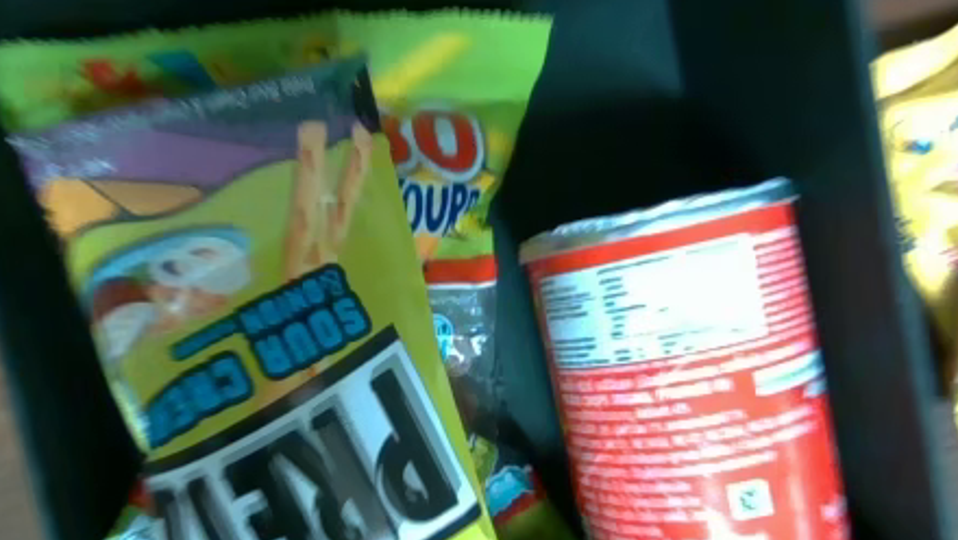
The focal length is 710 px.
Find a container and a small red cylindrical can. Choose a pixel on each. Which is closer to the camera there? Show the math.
Container: at (704, 92), depth ≈ 21.0 cm
Small red cylindrical can: at (669, 284), depth ≈ 16.2 cm
Depths: 16.2 < 21.0
Closer to the camera: small red cylindrical can
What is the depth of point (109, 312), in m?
0.137
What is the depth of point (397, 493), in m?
0.131
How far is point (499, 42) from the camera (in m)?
0.190
